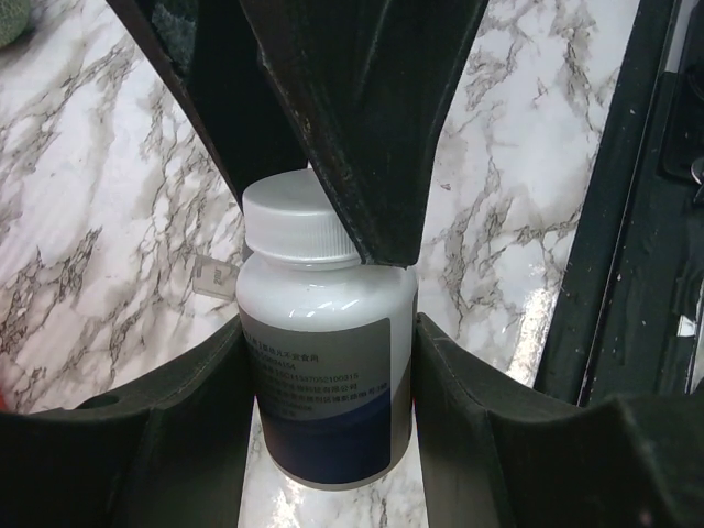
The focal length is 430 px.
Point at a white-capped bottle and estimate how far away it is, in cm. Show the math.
Location: (325, 385)
Edges: (242, 325), (413, 333)
Span in the image = √((413 − 242)² + (333 − 325)²) = 171 px
Real span ≈ 4.5 cm
Depth = focal length × real span / span in the image = 430 × 4.5 / 171 = 11.3 cm
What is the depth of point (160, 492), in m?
0.07
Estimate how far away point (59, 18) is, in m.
0.47
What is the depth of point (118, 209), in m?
0.38
